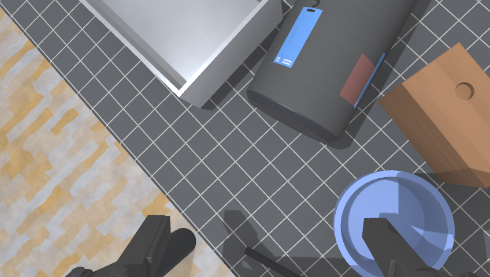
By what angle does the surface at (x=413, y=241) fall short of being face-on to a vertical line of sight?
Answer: Approx. 0 deg
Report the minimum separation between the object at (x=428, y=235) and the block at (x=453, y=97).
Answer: Approx. 1.3cm
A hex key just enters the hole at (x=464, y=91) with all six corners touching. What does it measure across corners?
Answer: Approx. 1.0cm
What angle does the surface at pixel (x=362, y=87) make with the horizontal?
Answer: Approx. 62 deg
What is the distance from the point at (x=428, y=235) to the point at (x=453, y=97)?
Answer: Approx. 9.6cm
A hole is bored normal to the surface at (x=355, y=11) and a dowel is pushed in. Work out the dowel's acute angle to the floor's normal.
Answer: Approx. 8 deg
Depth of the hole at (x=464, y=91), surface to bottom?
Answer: Approx. 0.4cm
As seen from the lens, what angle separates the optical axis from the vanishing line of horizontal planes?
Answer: Approx. 81 deg
